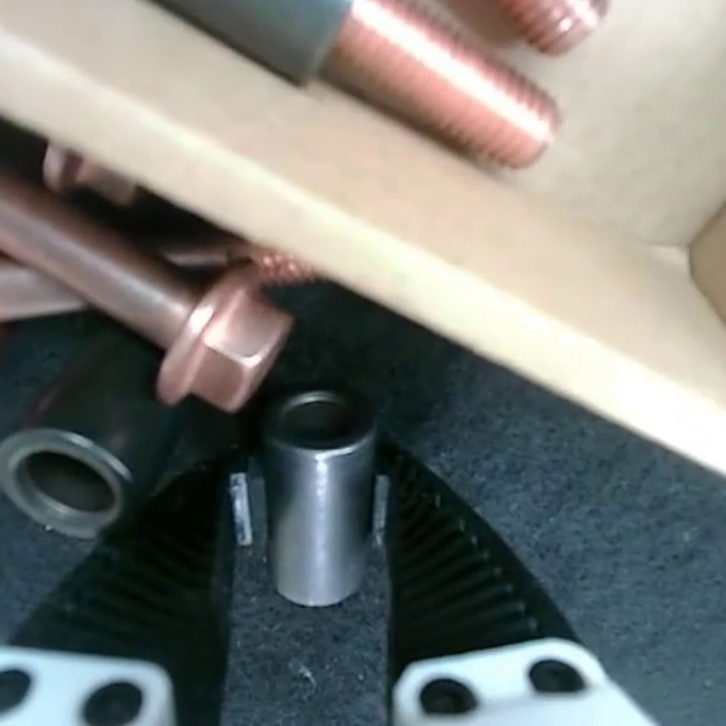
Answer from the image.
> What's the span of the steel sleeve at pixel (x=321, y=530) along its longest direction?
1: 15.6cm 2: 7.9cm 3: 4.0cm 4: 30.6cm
3: 4.0cm
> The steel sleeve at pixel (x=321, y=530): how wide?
2.0cm
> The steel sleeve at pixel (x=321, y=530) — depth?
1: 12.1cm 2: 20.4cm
1: 12.1cm
